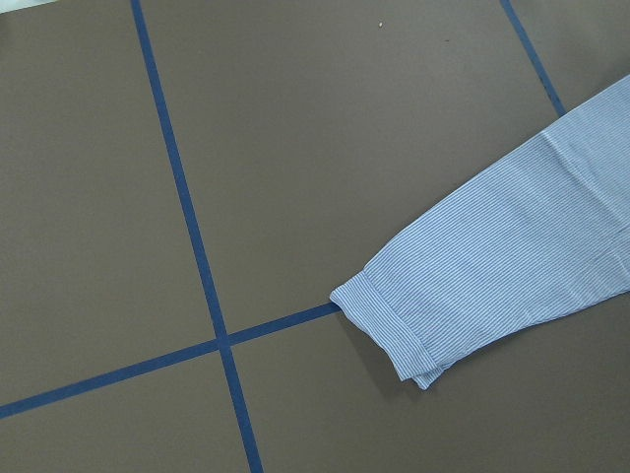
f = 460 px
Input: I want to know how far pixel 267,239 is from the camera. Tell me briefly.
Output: Depth: 43.3cm.
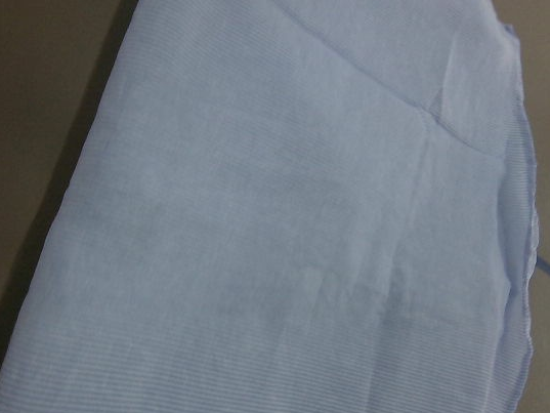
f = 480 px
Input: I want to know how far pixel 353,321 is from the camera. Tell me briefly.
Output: Depth: 31.1cm.
